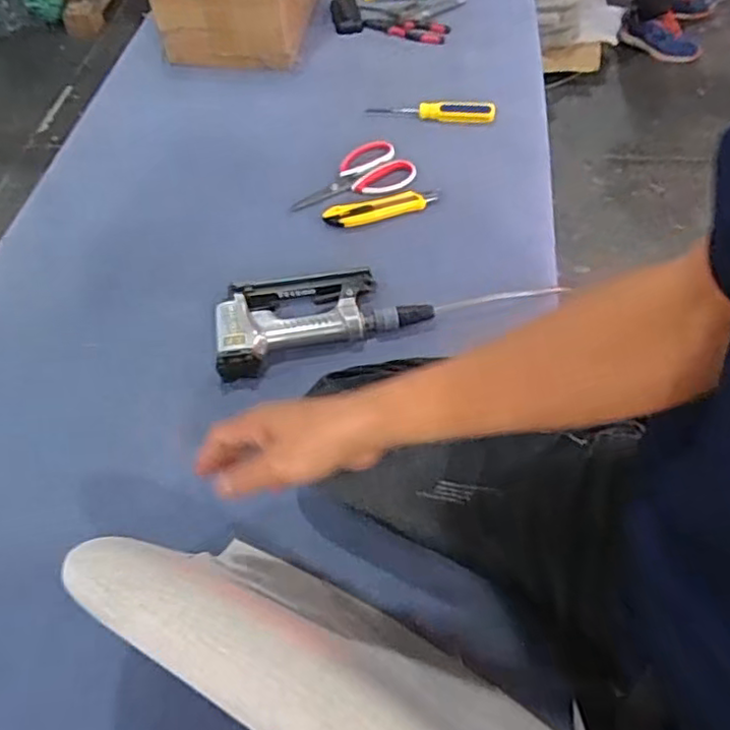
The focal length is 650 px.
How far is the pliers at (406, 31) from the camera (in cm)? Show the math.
Opposite edges: (364, 26), (448, 33)
True span across the view: about 15.1 cm
Span in the image = sqrt((448 - 364)^2 + (33 - 26)^2) = 84 px
Distance = focal length * true span / span in the image = 650 * 15.1 / 84 = 116.8 cm
